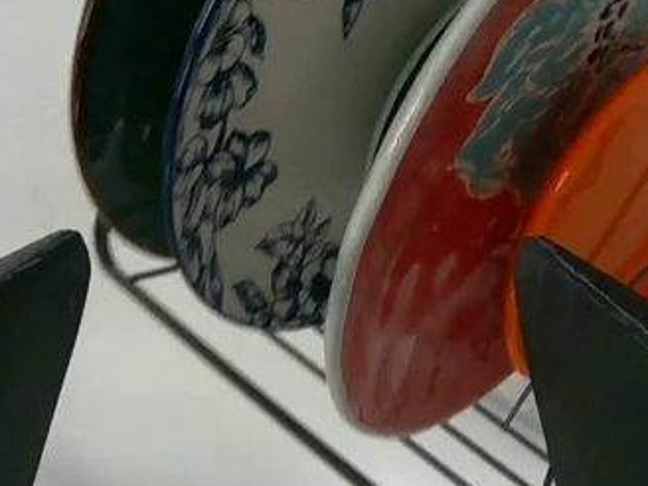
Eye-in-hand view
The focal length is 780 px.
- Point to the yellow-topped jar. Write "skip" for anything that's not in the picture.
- skip
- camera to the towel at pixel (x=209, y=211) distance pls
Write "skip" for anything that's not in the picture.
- skip
- From the red-and-teal plate at pixel (x=469, y=261), how far is the spot at (x=386, y=115)? Write "skip" for anything that's not in the picture.
- 6.0 cm.
